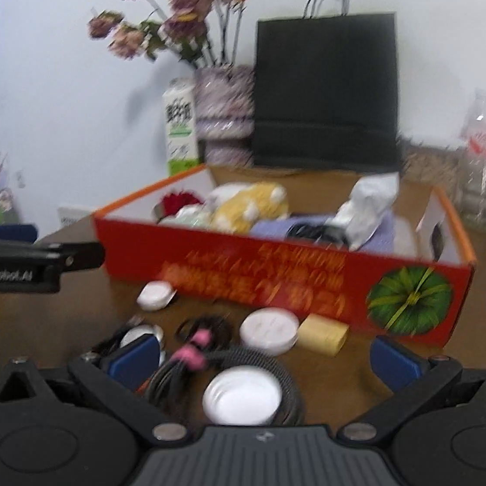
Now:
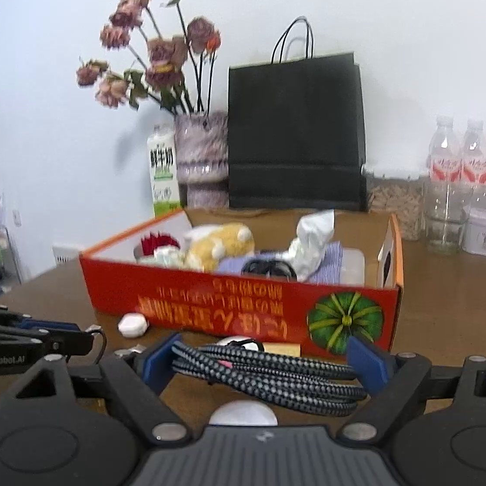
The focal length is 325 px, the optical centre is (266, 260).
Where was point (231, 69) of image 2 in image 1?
[260, 22]
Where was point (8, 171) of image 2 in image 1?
[12, 131]
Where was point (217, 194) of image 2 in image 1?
[239, 153]
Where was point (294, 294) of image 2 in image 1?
[357, 265]
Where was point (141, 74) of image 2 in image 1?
[159, 25]
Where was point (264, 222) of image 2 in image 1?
[297, 183]
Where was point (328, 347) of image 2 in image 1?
[387, 326]
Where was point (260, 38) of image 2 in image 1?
out of view
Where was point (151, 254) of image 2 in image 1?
[172, 214]
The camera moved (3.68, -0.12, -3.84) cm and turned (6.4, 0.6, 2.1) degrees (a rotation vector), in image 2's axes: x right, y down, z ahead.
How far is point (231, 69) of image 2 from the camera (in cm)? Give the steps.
Same point in image 1: (260, 22)
Lens distortion: too large to triangulate
Depth by eye ≈ 55.3 cm
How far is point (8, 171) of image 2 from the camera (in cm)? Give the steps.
Same point in image 1: (12, 131)
Lens distortion: too large to triangulate
Depth by eye ≈ 122.1 cm
